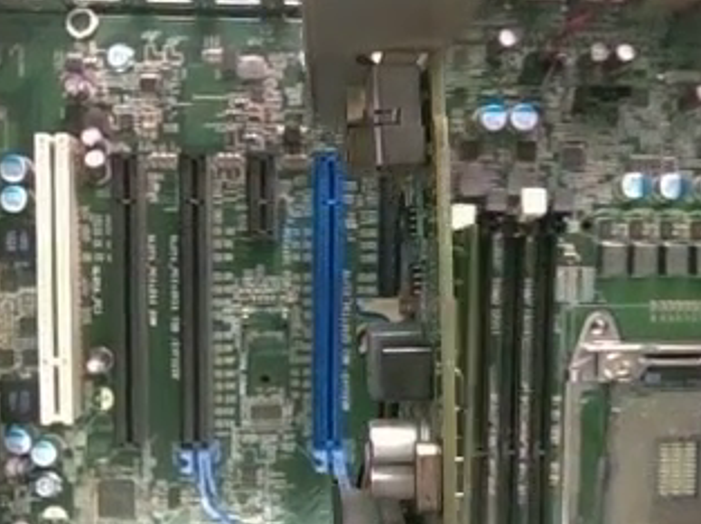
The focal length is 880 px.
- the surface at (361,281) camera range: 27.6 cm
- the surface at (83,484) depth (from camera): 27.0 cm
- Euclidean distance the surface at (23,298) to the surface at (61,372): 2.9 cm
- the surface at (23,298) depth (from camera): 26.8 cm
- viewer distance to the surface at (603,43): 27.2 cm
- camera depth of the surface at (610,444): 28.3 cm
